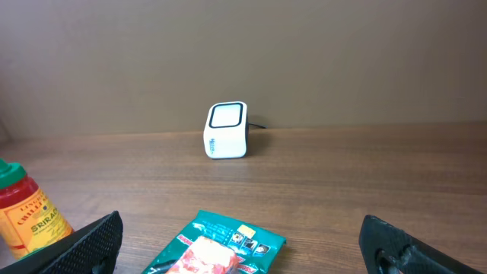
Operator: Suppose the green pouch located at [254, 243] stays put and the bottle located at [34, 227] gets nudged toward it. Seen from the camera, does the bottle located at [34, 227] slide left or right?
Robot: right
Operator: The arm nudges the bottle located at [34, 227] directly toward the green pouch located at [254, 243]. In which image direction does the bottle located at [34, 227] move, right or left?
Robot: right
